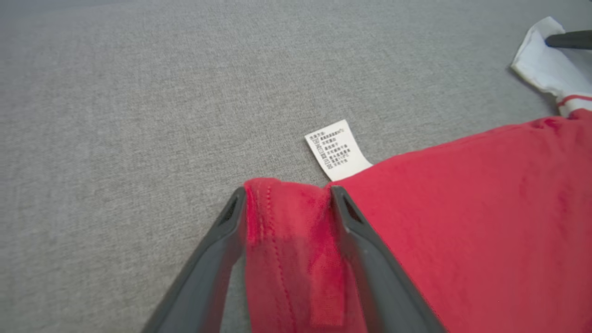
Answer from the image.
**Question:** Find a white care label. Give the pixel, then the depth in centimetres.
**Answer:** (337, 150), 12.3 centimeters

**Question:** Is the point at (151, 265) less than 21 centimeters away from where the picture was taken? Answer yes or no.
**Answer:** Yes.

